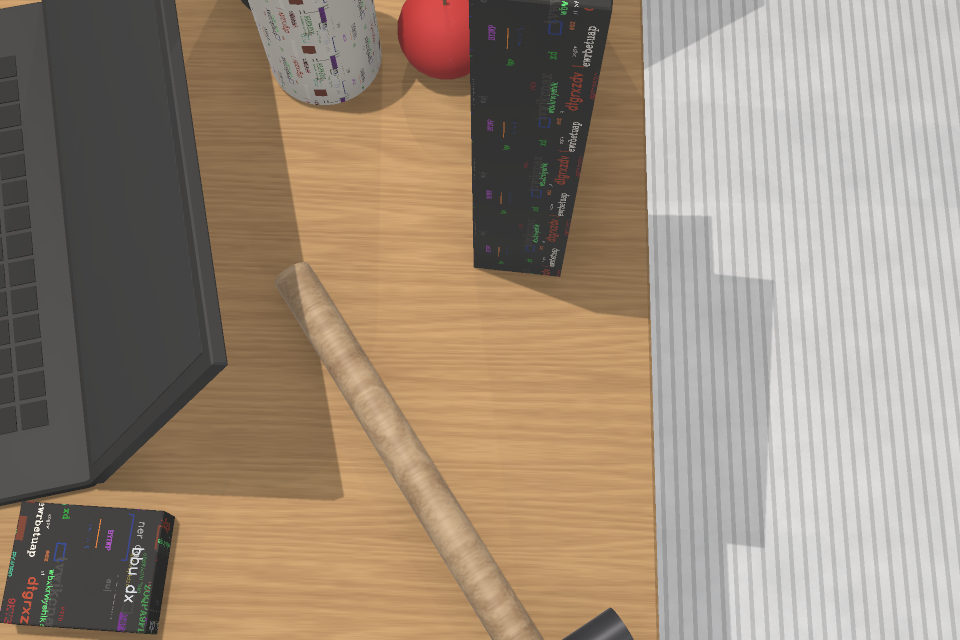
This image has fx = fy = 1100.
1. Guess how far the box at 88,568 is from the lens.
634 millimetres
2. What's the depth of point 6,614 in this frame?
626 millimetres
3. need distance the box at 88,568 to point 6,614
51 millimetres
